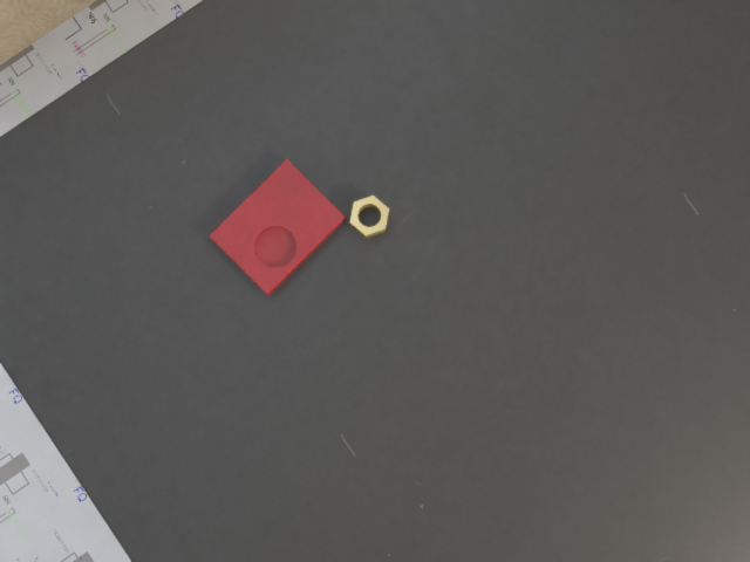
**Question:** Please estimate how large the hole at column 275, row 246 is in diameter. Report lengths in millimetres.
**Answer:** 30 millimetres.

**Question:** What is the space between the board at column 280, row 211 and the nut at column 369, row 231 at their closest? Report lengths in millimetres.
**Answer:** 4 millimetres.

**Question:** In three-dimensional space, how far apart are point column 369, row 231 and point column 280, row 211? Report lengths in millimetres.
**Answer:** 66 millimetres.

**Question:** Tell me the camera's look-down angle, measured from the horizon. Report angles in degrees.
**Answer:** 84°.

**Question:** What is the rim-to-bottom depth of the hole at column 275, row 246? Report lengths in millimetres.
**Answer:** 4 millimetres.

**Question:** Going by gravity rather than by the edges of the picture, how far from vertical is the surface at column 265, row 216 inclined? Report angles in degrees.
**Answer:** 90°.

